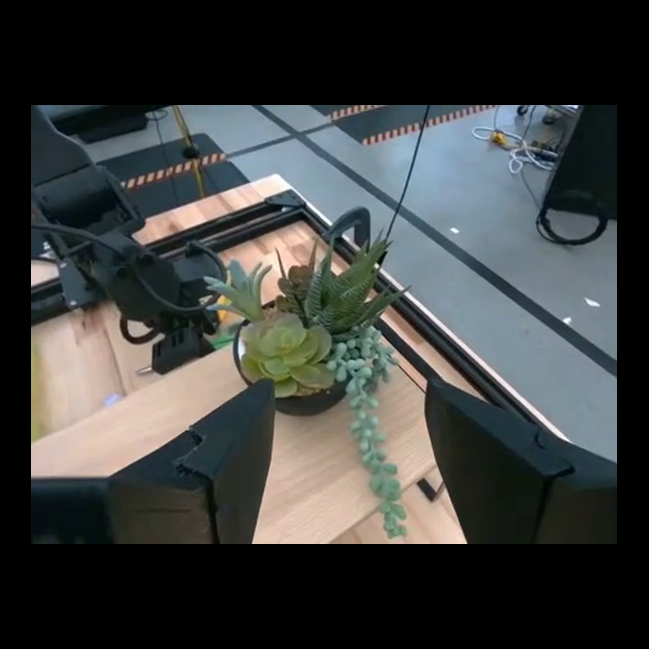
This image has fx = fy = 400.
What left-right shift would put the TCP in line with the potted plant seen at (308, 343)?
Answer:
Left 0.016 meters.
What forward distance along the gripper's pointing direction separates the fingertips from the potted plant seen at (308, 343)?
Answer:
About 0.172 meters.
